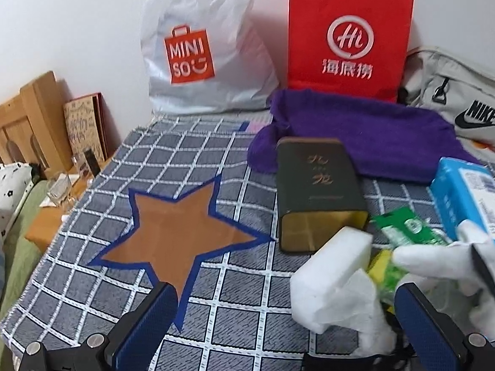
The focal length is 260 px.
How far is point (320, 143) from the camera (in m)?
0.287
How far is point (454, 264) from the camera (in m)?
0.141
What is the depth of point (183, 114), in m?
0.446
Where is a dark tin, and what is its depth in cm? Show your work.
Position in the image: (316, 191)
Edges: (277, 196), (363, 192)
Size in pixels = sqrt((363 - 277)^2 + (196 - 192)^2) = 86 px
Actual size: about 7.9 cm
Depth = focal length * actual size / size in pixels = 260 * 7.9 / 86 = 23.9 cm
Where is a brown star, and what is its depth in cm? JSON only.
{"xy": [180, 229], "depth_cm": 26.7}
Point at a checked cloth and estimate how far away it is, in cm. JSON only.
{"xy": [226, 344], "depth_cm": 19.0}
